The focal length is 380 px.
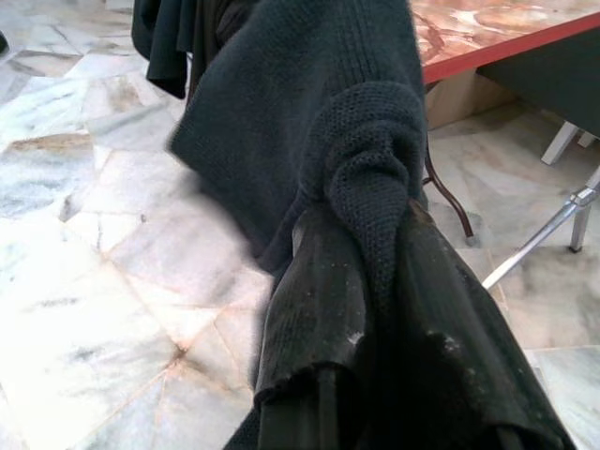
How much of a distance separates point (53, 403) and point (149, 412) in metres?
0.194

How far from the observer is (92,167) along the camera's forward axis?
1203 millimetres

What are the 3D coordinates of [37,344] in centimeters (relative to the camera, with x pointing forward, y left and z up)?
(83.3, 58.0, -27.0)

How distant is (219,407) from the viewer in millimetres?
764

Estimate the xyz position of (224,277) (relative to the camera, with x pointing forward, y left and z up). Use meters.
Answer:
(0.962, 0.193, -0.143)

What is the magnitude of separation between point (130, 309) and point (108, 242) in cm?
22.6

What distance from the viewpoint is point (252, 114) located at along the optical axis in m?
0.116

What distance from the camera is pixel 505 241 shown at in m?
1.063

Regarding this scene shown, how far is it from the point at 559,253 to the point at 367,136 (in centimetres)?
119.3

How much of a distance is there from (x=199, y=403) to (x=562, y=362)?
78.6 cm

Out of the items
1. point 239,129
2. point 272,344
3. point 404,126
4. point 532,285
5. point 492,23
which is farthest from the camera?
point 532,285

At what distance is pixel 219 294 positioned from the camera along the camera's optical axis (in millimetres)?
929

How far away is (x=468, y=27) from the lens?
0.335 metres

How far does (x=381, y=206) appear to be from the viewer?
6.9 cm

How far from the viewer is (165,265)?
976mm

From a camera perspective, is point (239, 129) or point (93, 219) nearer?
point (239, 129)

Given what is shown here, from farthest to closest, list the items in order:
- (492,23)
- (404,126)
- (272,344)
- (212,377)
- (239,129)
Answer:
(212,377), (492,23), (239,129), (404,126), (272,344)

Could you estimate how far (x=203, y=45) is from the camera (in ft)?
1.493

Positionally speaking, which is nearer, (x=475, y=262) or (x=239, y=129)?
(x=239, y=129)

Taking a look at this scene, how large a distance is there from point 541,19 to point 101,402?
36.79 inches

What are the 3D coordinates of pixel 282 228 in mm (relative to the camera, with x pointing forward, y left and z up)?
(107, 5, -2)

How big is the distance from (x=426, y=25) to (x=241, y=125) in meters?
0.287

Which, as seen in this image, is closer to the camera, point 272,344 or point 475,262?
point 272,344
